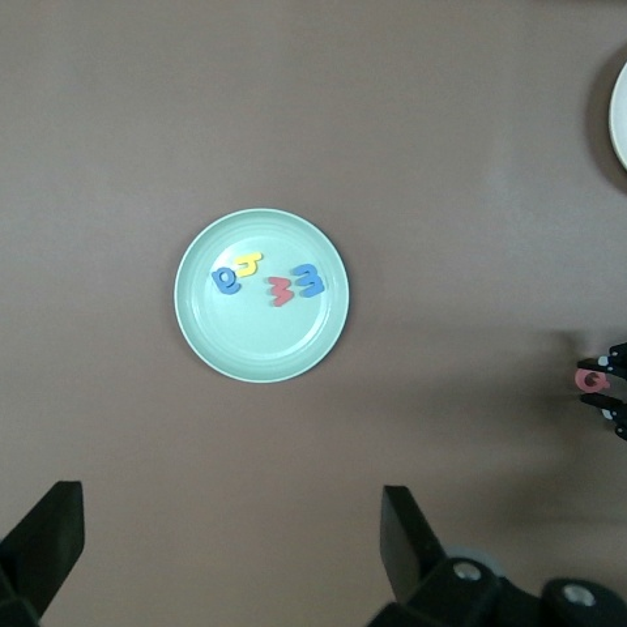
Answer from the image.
The vertical component of the green plate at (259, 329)'s offset from the gripper axis, in the wrist image, is 1.1cm up.
Only counting the approach direction, the green plate is forward of the fingertip plane by 43.8cm.
